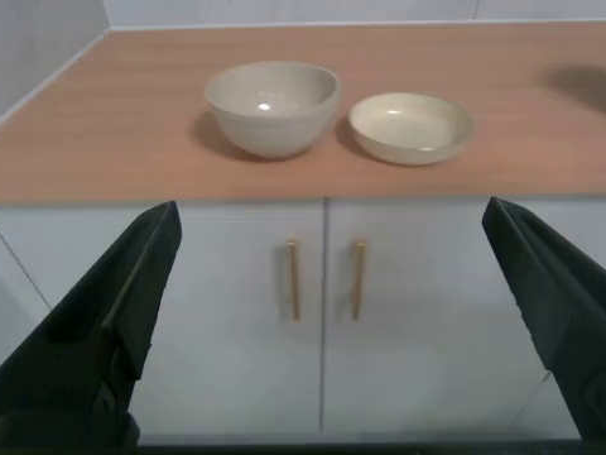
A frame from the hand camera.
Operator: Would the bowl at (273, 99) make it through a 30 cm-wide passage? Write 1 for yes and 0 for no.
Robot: 1
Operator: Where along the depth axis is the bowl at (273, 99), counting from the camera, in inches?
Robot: 20.1 in.
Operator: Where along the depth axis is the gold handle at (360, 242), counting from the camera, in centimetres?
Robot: 51.1 cm.
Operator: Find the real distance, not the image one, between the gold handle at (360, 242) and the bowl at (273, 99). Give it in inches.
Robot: 8.2 in.
